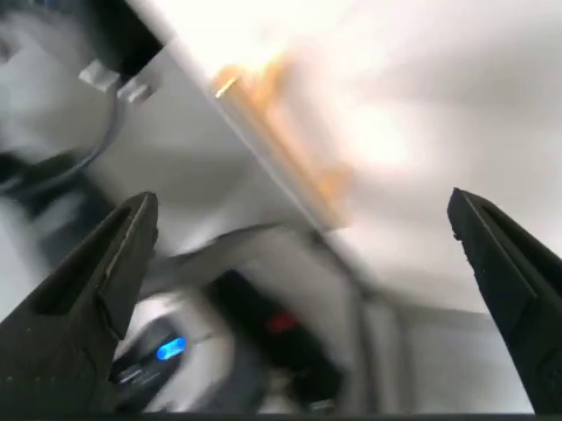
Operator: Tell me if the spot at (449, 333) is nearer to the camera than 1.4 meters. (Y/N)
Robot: Y
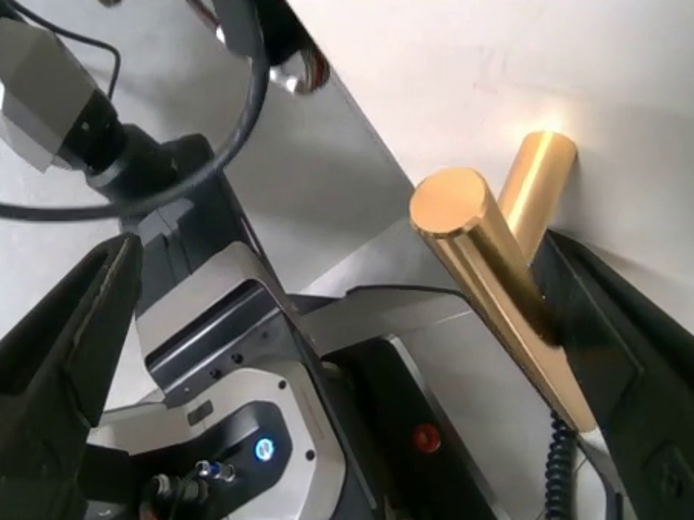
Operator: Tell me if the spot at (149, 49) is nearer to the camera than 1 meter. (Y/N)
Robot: Y
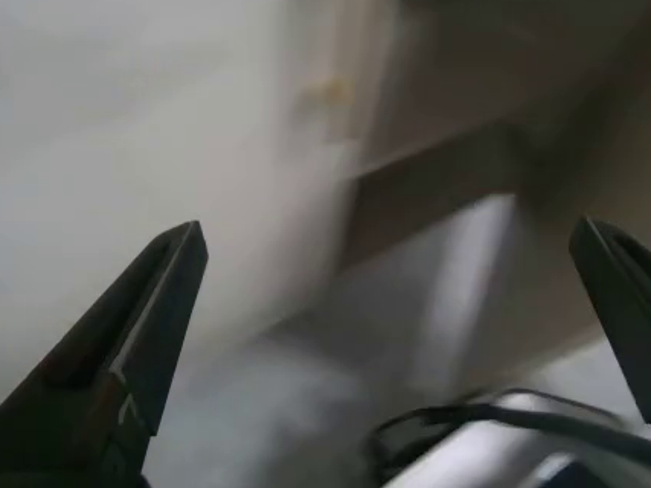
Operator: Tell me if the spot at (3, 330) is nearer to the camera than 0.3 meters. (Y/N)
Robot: N
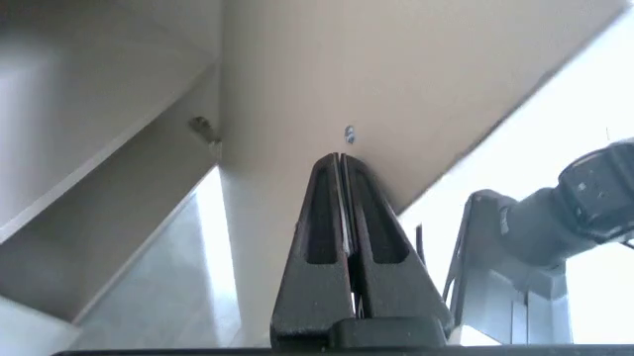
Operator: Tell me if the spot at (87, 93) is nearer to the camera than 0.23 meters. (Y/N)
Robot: N
